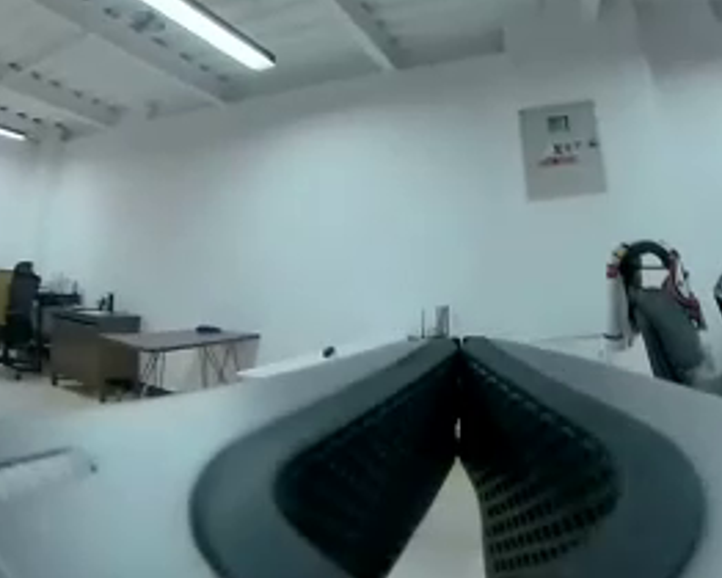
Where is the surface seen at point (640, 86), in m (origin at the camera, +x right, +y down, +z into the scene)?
(1.512, -1.030, 1.719)

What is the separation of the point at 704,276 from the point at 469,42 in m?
2.114

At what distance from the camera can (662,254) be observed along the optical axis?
3.183 ft

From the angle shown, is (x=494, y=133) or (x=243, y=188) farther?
(x=243, y=188)

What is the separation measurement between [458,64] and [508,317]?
1672mm

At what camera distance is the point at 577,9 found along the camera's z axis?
1.820 meters

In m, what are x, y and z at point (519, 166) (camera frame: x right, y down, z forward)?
(0.861, -0.646, 2.096)

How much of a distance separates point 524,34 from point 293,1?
144.6 centimetres

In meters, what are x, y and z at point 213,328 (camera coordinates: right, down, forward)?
(-1.115, 0.330, 3.337)

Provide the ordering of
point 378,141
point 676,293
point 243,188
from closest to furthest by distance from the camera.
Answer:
point 676,293 → point 378,141 → point 243,188

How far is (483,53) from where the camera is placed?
234.9cm

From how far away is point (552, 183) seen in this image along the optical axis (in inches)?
79.29

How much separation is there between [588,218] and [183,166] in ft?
10.584

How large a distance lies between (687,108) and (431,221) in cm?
173.8

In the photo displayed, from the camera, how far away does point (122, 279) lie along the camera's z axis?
3887mm

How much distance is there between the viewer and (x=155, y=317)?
3.685 m

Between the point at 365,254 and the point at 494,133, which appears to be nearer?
the point at 494,133

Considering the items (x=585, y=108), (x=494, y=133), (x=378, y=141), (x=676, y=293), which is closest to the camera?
(x=676, y=293)

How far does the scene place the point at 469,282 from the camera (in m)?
2.478

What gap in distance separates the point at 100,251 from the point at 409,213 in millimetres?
3212

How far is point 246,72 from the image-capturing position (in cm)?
308.9

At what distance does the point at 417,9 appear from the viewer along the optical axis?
2127 millimetres

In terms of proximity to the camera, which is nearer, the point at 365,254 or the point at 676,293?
the point at 676,293
